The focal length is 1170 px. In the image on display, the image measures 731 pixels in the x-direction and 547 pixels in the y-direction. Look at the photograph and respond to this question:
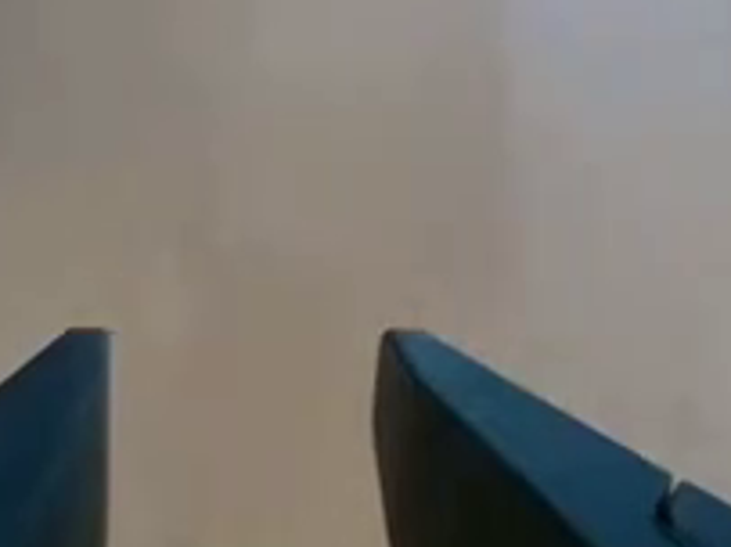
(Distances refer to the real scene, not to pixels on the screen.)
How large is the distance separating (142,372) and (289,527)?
3.2 centimetres

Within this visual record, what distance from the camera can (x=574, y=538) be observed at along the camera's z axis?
72 millimetres

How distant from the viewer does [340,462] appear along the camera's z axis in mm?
179

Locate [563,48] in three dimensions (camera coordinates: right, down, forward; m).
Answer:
(0.036, -0.043, 0.227)

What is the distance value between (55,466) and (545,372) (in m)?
0.129

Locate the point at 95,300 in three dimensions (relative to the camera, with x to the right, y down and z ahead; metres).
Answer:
(-0.043, 0.004, 0.181)

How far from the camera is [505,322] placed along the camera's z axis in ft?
0.646

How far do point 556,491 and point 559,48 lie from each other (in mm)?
162

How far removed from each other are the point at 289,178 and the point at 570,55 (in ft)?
0.204

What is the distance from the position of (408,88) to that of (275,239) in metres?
0.041

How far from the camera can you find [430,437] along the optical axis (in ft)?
0.304

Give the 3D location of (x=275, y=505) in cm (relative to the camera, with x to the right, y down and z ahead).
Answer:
(-1.4, 3.4, 17.3)

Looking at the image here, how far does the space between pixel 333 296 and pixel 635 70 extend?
7.8 cm

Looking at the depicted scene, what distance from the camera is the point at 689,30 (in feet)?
0.775

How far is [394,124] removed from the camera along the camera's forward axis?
21.0cm

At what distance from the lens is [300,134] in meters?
0.204

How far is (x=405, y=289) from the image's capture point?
0.195 metres

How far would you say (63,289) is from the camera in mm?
180
